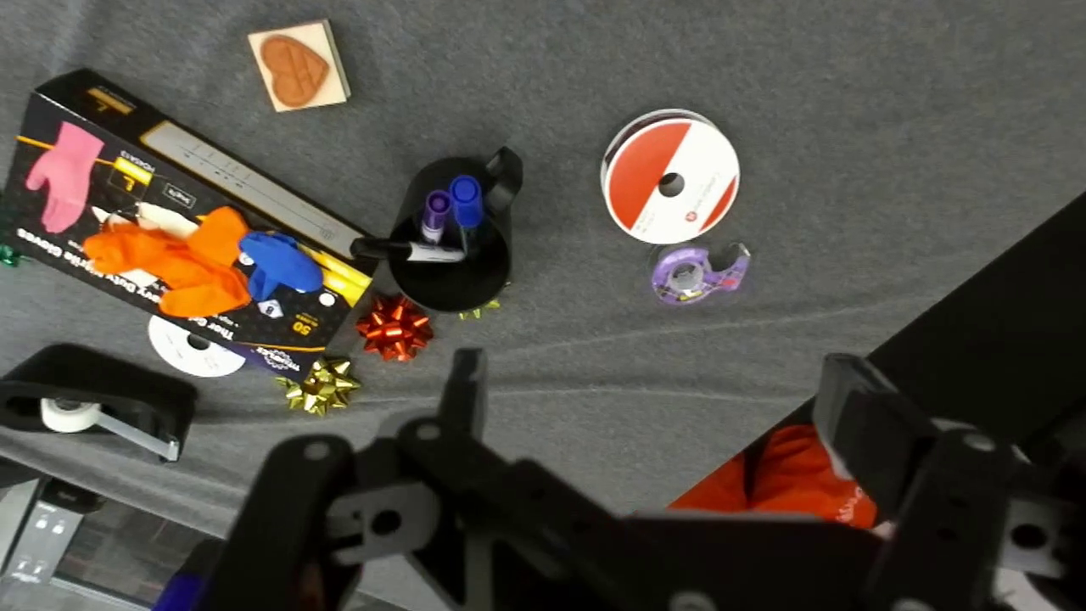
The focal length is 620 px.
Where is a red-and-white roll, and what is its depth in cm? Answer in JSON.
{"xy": [671, 178], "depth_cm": 47.1}
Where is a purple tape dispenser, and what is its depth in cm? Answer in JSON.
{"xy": [687, 276], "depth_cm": 51.9}
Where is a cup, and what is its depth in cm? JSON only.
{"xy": [450, 283], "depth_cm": 44.7}
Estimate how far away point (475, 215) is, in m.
0.338
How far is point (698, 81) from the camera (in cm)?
44.7
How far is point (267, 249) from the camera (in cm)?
43.3
